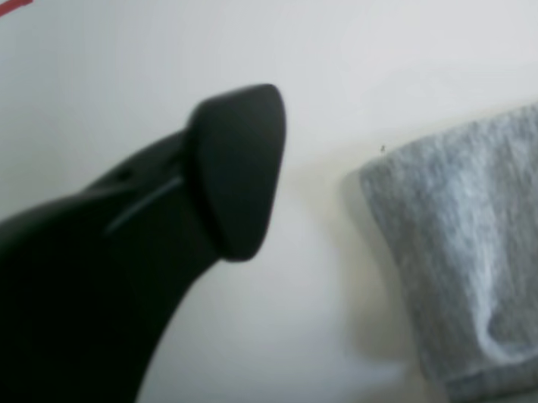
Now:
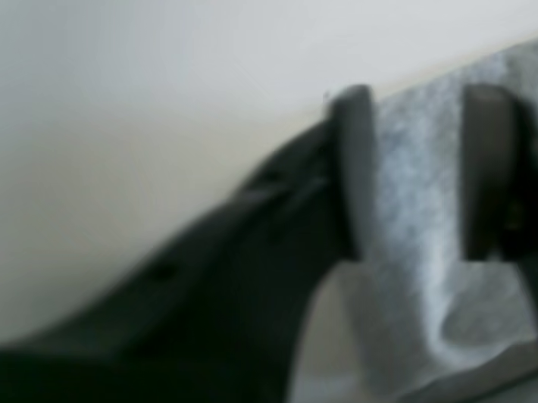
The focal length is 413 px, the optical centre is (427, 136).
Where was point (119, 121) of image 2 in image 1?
hidden
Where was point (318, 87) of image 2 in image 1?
[370, 133]
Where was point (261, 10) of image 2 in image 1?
[323, 64]
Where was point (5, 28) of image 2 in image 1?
[98, 80]
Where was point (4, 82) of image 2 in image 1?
[97, 128]
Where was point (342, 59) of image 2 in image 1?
[396, 108]
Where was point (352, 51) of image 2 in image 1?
[406, 100]
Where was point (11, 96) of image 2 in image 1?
[104, 141]
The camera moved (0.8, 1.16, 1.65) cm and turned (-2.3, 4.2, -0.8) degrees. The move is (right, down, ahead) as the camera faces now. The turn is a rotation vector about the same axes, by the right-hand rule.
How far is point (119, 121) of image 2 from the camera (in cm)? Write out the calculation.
Same point in image 1: hidden, so can't triangulate
Depth ≈ 20.2 cm
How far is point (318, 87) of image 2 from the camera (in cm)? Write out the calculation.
Same point in image 1: (370, 133)
Lens distortion: small
Corrected for the turn = (370, 133) rotated by (2.3, -4.2, 0.8) degrees = (339, 115)
Parallax in y = 115 - 87 = 28 px
Pixels from centre = 115 - 136 = -21 px
Depth = (focal length * move down - pixels from centre * move ahead) / parallax = (413 * 1.16 - (-21) * 1.65) / 28 = (479.08 - (-34.65)) / 28 = 513.73 / 28 = 18.3 cm
